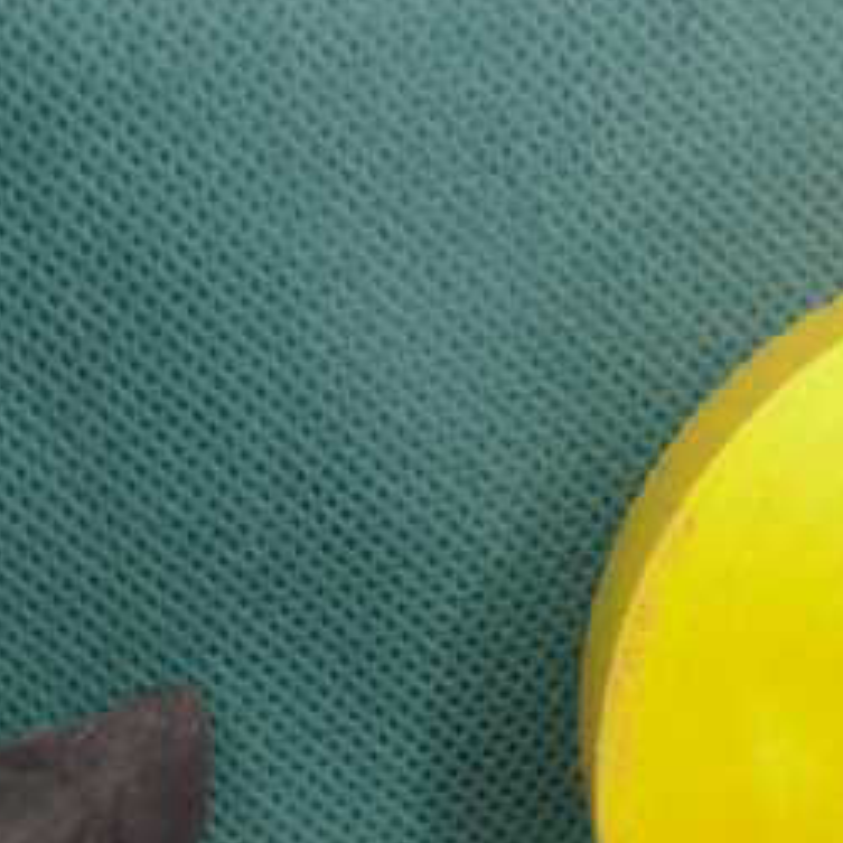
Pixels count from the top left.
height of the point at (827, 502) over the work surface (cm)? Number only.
2.3
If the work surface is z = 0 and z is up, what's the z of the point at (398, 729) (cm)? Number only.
0.0
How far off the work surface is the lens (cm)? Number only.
15.7
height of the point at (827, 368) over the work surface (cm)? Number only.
2.3
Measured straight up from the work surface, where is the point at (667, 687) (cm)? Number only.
2.4
